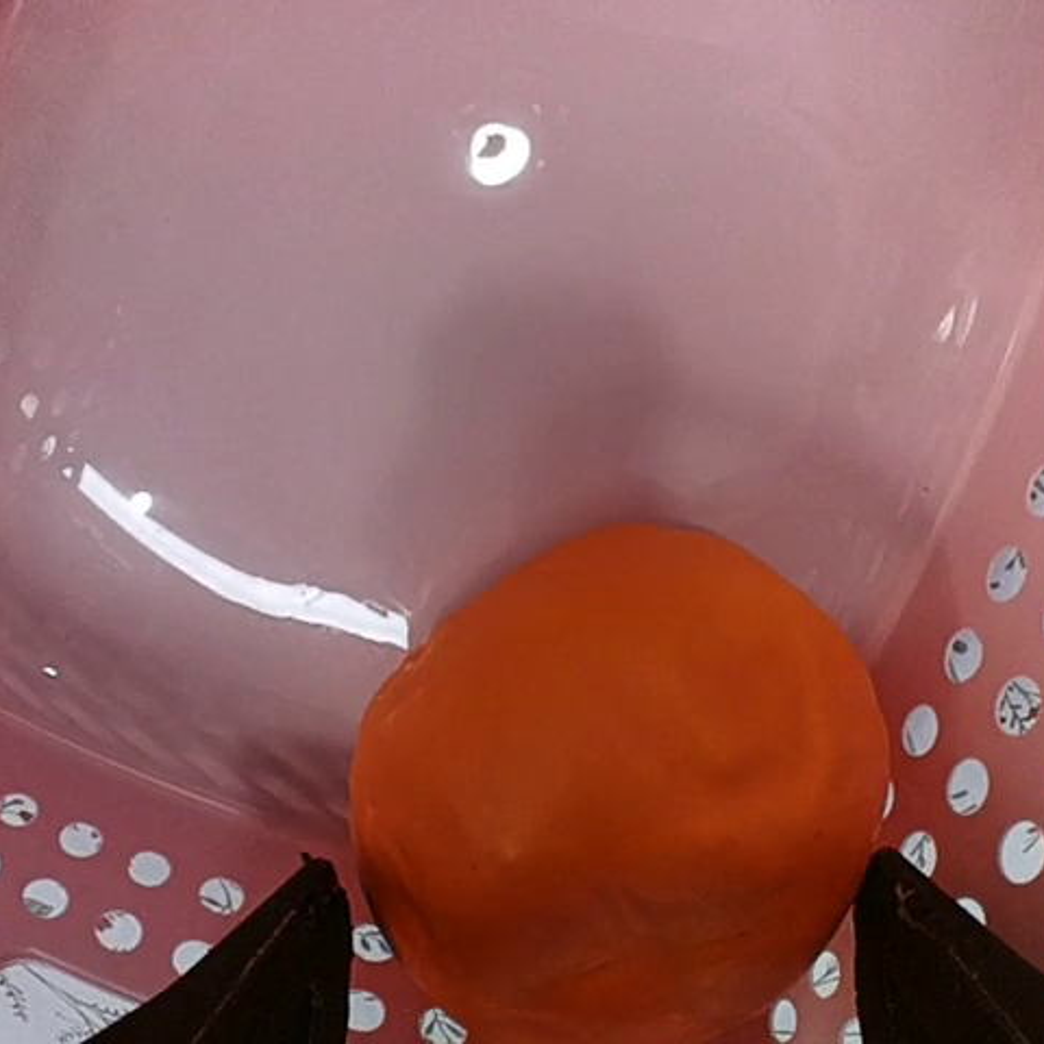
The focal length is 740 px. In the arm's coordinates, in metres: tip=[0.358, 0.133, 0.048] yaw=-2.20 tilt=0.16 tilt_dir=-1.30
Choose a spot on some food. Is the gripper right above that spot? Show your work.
Food: at (623, 766)
Where the gripper would land: (600, 896)
Gap right in the picture ≈ 0.002 m
Gap up in the picture ≈ 0.026 m
Picture right, in the arm's axes = (cos(yaw), sin(yaw)) = (cos(-2.20), sin(-2.20)) = (-0.589, -0.808)
Picture up, in the arm's axes = (-sin(yaw), cos(yaw)) = (0.808, -0.589)
Move = gap right × picture right + gap up × picture up = 0.002 × (-0.589, -0.808) + 0.026 × (0.808, -0.589) = (0.020, -0.017) m
New position = tip + move = (0.358, 0.133) + (0.020, -0.017) = (0.378, 0.116) m
Distance to move = √(0.020² + (-0.017)²) = 0.026 m
Lined up (within 0.02 m)? 0.026 ≥ 0.02, so no
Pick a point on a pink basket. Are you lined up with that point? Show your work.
Pink basket: at (305, 309)
Where the gripper would land: (600, 896)
Gap right in the picture ≈ -0.039 m
Gap up in the picture ≈ 0.078 m
Picture right, in the arm's axes = (cos(yaw), sin(yaw)) = (cos(-2.20), sin(-2.20)) = (-0.589, -0.808)
Picture up, in the arm's axes = (-sin(yaw), cos(yaw)) = (0.808, -0.589)
Move = gap right × picture right + gap up × picture up = -0.039 × (-0.589, -0.808) + 0.078 × (0.808, -0.589) = (0.086, -0.014) m
New position = tip + move = (0.358, 0.133) + (0.086, -0.014) = (0.444, 0.119) m
Distance to move = √(0.086² + (-0.014)²) = 0.087 m
Lined up (within 0.02 m)? 0.087 ≥ 0.02, so no
